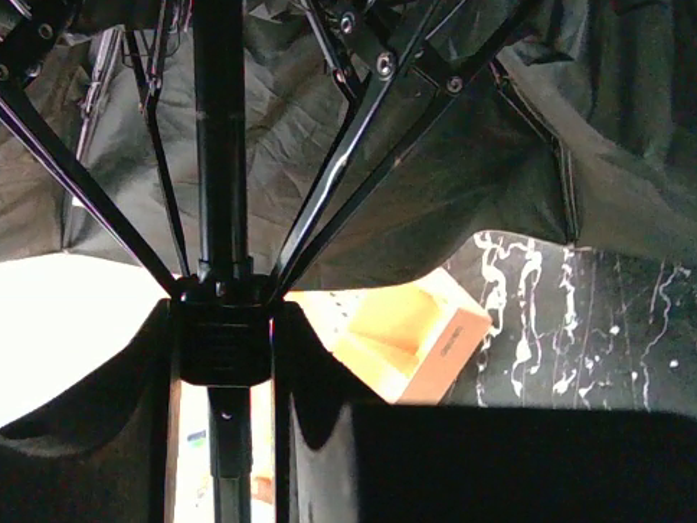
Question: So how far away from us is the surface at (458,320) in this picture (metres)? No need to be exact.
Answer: 0.56 metres.

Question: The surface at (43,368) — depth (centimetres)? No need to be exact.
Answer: 73 centimetres.

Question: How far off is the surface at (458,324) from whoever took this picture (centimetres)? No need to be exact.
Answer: 56 centimetres.

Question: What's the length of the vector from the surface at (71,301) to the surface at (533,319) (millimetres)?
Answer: 565 millimetres.

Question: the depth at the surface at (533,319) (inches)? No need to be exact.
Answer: 21 inches.

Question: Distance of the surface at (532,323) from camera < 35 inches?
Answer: Yes.

